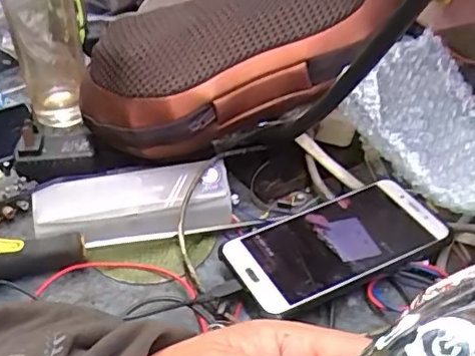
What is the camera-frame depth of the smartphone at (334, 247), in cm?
41.8
